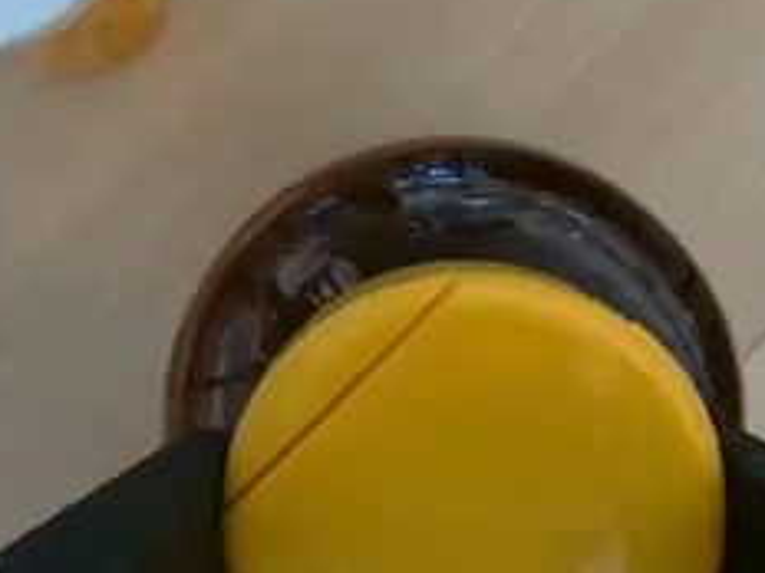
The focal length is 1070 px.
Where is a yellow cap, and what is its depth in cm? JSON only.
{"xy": [473, 456], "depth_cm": 9.4}
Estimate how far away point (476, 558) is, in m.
0.095
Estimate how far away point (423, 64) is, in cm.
23.0
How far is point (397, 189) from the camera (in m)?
0.123
